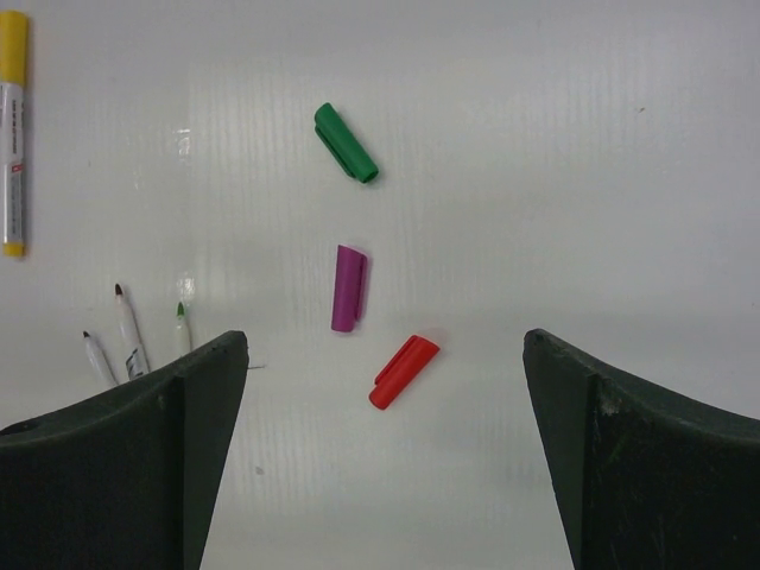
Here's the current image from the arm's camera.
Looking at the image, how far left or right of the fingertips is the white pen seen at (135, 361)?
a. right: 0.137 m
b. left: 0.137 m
b

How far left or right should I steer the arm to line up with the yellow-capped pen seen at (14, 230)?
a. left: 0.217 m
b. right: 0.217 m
a

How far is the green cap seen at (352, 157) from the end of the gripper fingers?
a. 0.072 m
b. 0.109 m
b

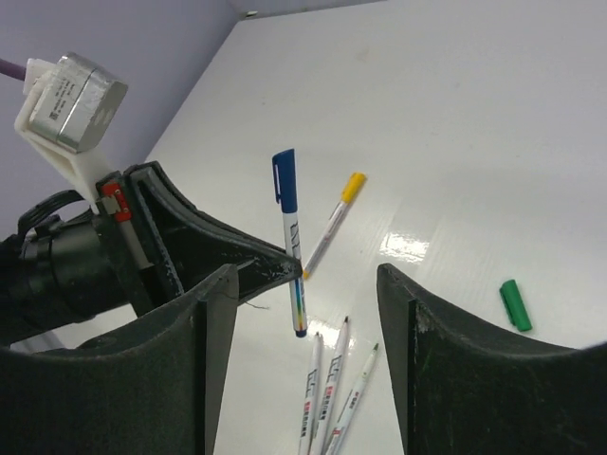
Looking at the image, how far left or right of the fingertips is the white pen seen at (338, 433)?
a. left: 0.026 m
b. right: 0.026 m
b

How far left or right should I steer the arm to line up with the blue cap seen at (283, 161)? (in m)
Left: 0.015 m.

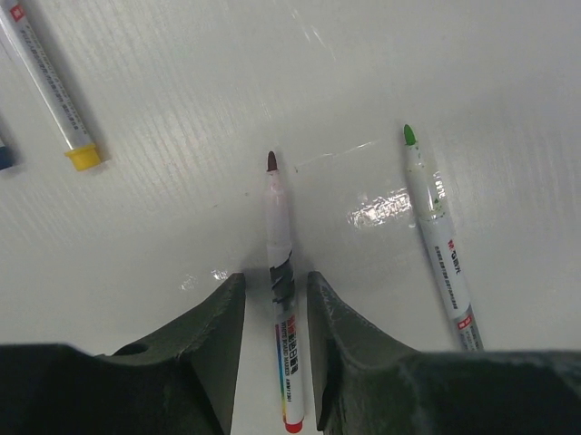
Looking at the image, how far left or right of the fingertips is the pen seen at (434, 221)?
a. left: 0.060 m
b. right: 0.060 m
b

